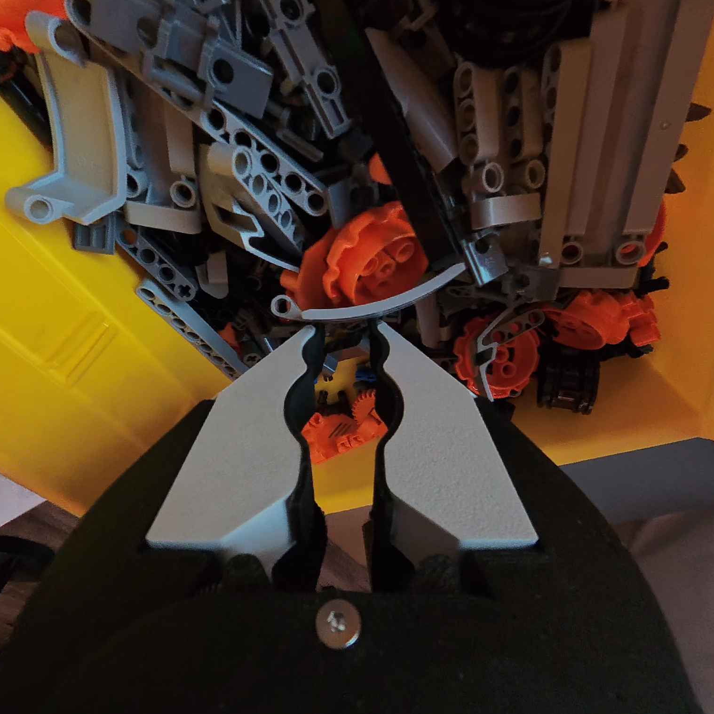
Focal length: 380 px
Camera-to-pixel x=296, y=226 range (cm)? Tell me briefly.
I'd estimate 11.3 cm.
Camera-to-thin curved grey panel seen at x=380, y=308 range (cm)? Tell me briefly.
I'd estimate 11.6 cm.
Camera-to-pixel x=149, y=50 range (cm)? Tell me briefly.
I'd estimate 8.3 cm.
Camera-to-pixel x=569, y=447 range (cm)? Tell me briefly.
I'd estimate 17.5 cm.
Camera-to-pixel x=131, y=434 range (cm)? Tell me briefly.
I'd estimate 12.4 cm.
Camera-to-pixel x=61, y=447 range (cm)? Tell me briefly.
I'd estimate 10.3 cm.
